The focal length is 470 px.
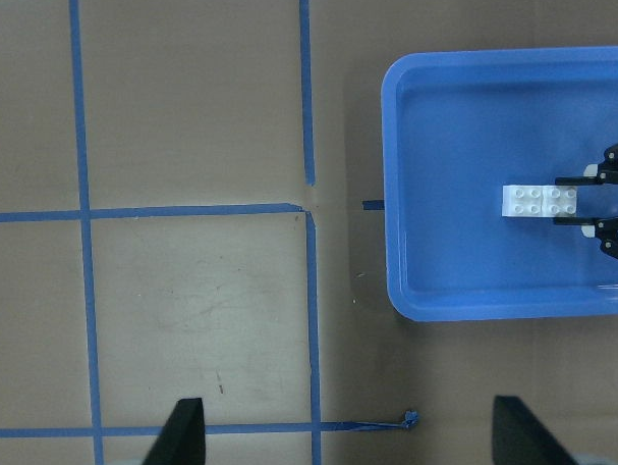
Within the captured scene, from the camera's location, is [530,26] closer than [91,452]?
Yes

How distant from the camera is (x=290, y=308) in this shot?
1.671 ft

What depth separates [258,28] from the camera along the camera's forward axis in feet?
1.62

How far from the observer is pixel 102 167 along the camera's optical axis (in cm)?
50.5

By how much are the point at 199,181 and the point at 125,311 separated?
0.16 meters

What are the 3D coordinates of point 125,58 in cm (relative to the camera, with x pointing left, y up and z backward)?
(19.2, 18.2, -49.8)

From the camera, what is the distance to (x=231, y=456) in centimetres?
52.0

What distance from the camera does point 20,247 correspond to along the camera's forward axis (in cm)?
51.1

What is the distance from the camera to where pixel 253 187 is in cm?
50.3

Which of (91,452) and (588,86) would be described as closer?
(588,86)

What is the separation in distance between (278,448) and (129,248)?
27.1 centimetres

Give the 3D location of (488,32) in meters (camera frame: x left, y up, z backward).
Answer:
(-0.186, 0.208, -0.488)

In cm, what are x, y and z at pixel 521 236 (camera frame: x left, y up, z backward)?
(-22.6, -0.4, -49.9)

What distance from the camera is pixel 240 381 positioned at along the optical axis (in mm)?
515

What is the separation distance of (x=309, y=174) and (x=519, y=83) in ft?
0.78

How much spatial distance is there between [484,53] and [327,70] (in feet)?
0.51

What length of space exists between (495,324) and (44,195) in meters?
0.50

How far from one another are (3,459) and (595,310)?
0.65 meters

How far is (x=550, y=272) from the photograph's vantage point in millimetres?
500

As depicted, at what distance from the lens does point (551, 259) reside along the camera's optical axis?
0.50 meters
